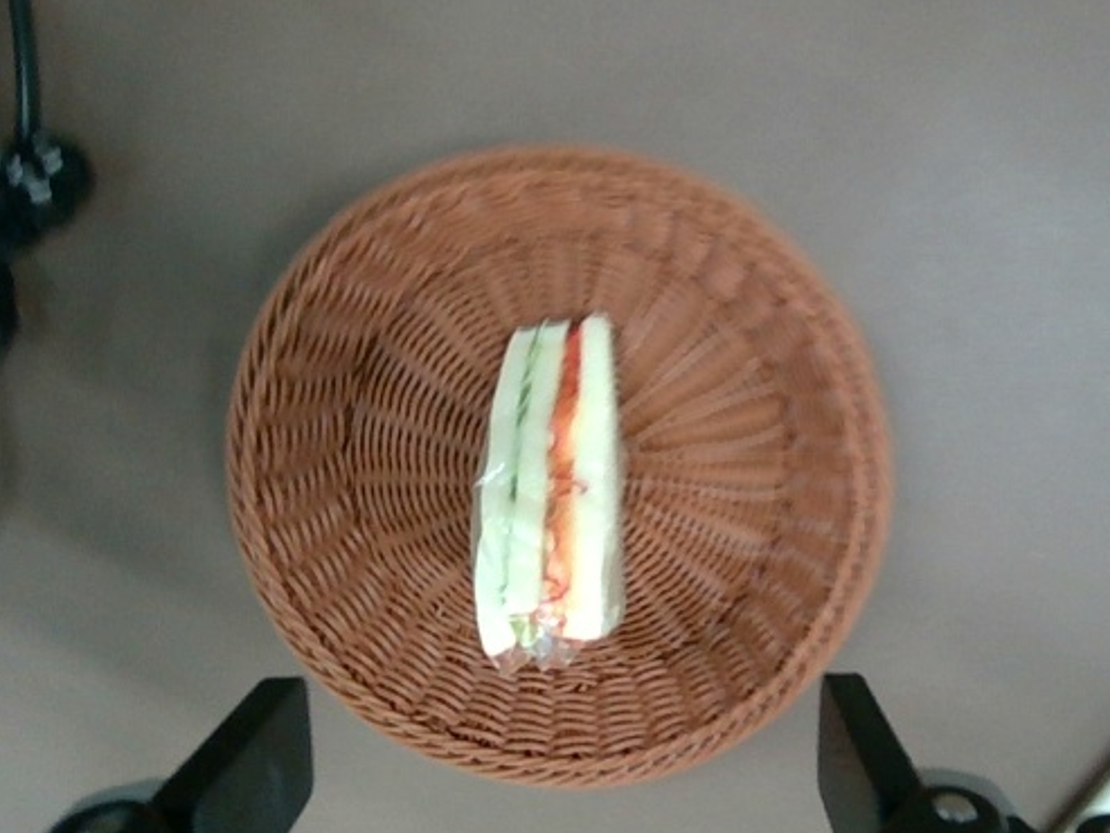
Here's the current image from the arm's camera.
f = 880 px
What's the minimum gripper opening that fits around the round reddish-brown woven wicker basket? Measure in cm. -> 29.5
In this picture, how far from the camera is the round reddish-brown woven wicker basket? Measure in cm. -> 41.9
